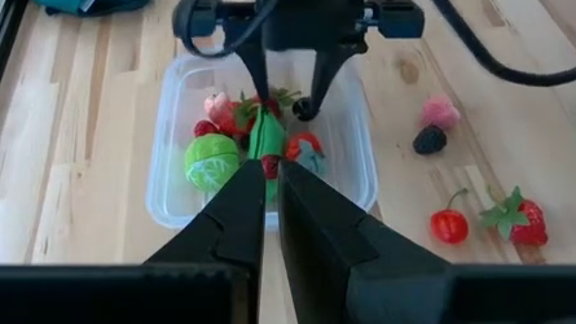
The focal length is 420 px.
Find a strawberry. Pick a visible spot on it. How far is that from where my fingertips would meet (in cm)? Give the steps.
Where the fingertips would meet: at (277, 182), depth ≈ 11.0 cm
Strawberry: at (515, 215), depth ≈ 30.3 cm
Ahead = object depth - fingertip depth = 30.3 - 11.0 = 19.3 cm
Right of the fingertips ≈ 19.2 cm
Down from the fingertips ≈ 5.9 cm
Straight-line distance = sqrt(ahead^2 + right^2 + down^2) = sqrt(19.3^2 + 19.2^2 + 5.9^2) = 27.9 cm
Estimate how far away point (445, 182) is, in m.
0.339
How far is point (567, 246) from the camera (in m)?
0.298
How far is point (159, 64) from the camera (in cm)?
47.2
